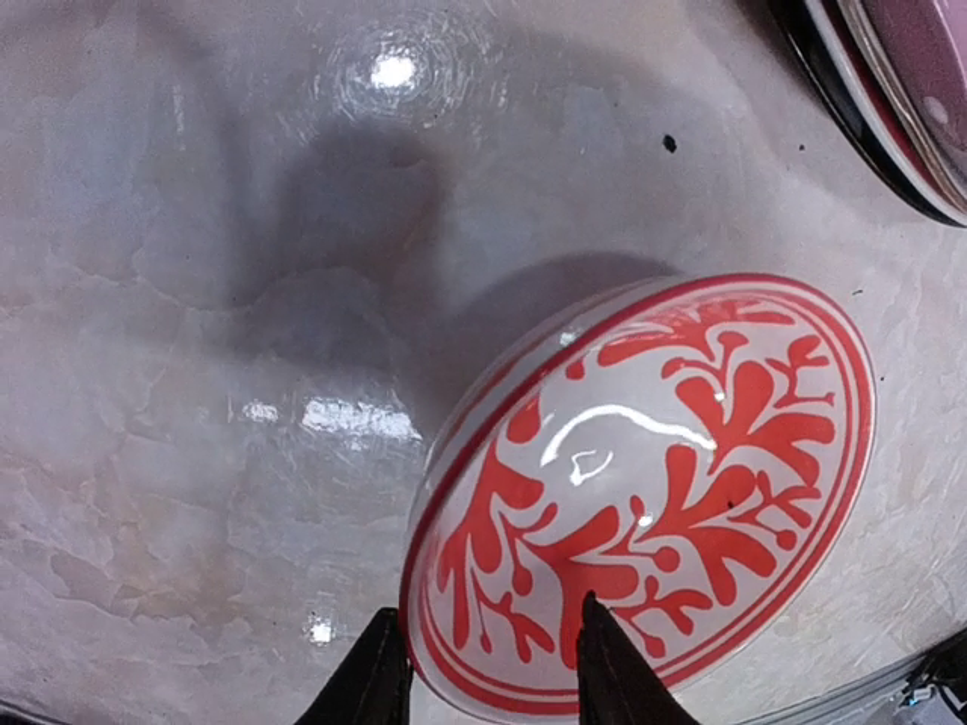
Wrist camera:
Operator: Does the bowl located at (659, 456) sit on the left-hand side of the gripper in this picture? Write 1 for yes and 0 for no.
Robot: 0
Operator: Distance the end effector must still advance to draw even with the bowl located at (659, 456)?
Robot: 5 centimeters in the pointing direction.
